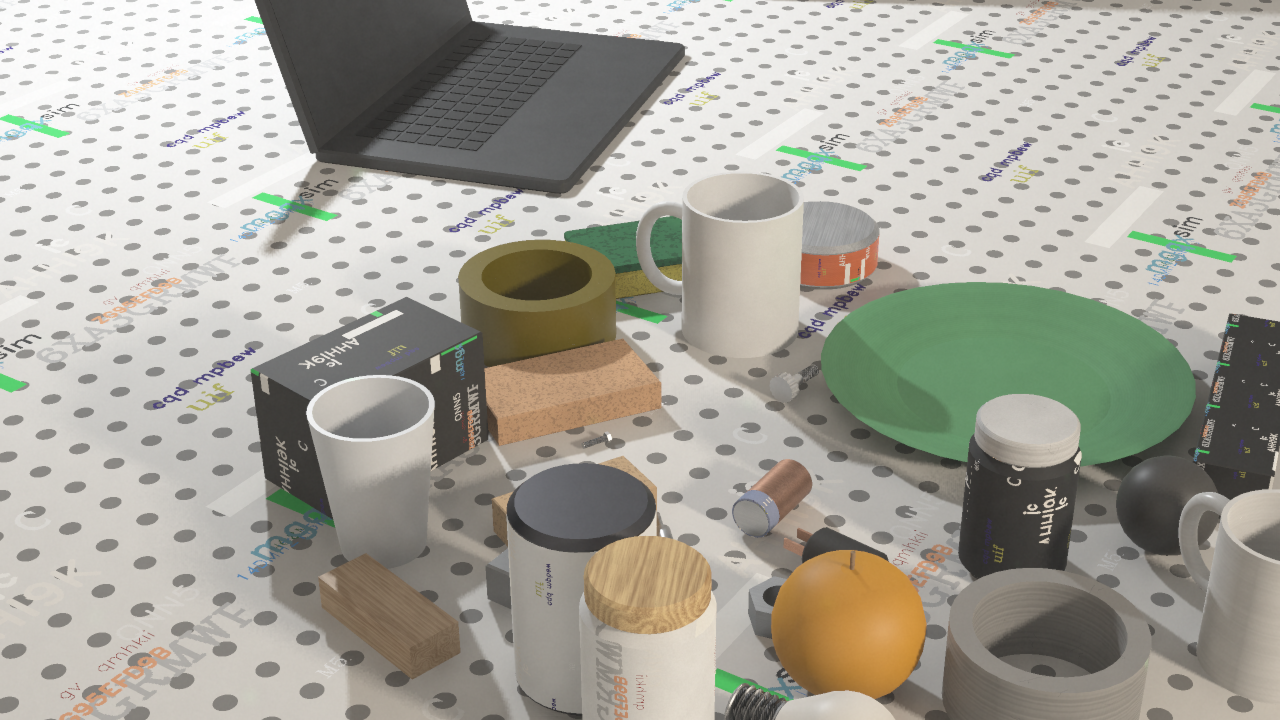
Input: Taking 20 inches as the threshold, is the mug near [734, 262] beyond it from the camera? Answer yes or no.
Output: Yes.
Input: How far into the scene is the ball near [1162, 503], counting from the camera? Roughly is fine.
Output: About 39 inches.
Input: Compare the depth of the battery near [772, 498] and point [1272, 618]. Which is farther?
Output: The battery near [772, 498].
